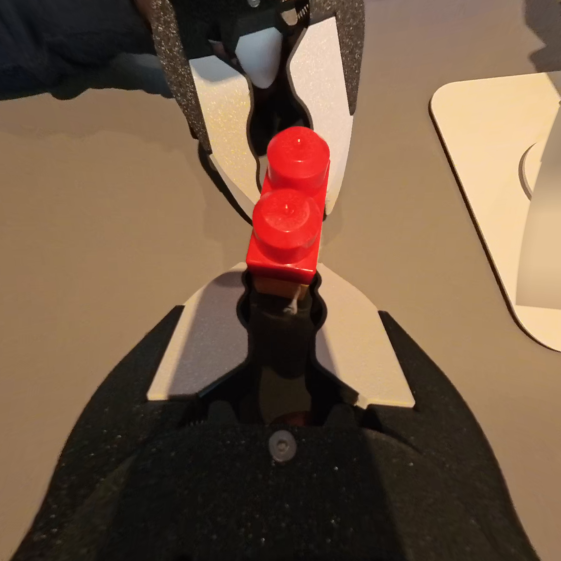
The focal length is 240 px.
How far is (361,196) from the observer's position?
0.179 meters

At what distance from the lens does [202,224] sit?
17.3 centimetres

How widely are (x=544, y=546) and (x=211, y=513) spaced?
191mm

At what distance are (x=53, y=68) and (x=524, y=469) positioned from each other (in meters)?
0.441

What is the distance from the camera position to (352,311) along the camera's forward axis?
0.094 metres

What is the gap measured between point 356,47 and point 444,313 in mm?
157

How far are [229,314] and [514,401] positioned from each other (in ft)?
0.571

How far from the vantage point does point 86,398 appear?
0.140 meters

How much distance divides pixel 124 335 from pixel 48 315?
0.054 m

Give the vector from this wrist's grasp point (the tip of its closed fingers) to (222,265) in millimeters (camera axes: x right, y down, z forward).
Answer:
(-41, -2, 19)

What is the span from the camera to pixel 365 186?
0.593ft

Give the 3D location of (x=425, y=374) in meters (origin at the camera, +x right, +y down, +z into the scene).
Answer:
(0.044, 0.028, 0.071)

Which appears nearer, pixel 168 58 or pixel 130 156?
pixel 168 58

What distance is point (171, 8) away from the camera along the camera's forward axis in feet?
0.345

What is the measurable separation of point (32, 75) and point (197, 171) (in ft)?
0.576

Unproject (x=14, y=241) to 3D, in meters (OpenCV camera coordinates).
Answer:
(-0.191, -0.028, 0.169)

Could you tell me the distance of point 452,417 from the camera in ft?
0.197

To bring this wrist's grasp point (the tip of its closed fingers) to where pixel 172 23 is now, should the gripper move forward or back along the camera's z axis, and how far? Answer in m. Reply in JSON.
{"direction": "back", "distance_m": 0.037}

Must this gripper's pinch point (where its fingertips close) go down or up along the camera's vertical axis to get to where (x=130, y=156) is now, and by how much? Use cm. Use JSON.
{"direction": "up", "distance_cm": 9.2}

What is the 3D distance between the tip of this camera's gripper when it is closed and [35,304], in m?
0.166

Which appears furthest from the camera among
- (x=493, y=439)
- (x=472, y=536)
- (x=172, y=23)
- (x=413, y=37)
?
(x=413, y=37)

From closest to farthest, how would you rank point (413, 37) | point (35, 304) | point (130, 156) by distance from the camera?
point (35, 304), point (130, 156), point (413, 37)

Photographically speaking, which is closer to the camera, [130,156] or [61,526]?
[61,526]

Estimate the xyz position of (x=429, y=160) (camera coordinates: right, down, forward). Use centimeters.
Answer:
(11.9, -9.5, 18.7)

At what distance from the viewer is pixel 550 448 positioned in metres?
0.131

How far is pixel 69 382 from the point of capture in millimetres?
143

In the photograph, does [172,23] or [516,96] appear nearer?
[172,23]
